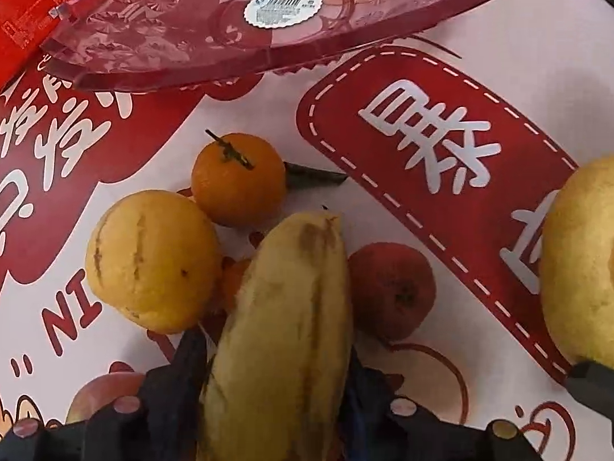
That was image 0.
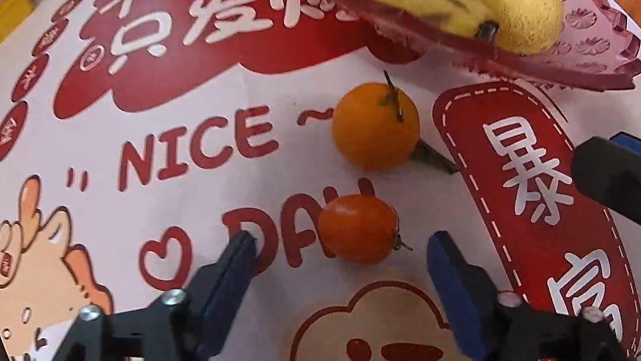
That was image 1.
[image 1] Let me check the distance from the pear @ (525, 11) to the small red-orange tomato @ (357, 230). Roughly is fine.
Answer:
0.16 metres
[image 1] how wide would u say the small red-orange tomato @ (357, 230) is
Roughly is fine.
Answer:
0.03 metres
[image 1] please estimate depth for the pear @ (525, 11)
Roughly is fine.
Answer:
0.15 metres
